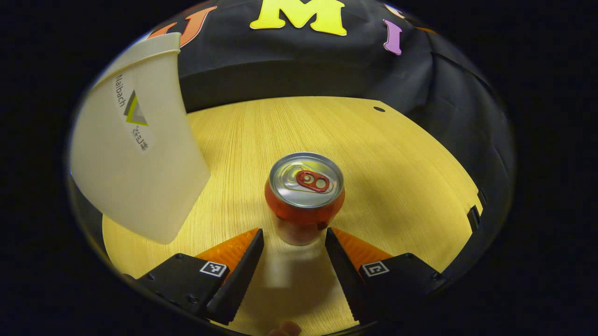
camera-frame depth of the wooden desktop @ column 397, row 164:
267 millimeters
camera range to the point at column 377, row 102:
576 millimeters
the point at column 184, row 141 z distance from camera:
153 millimeters
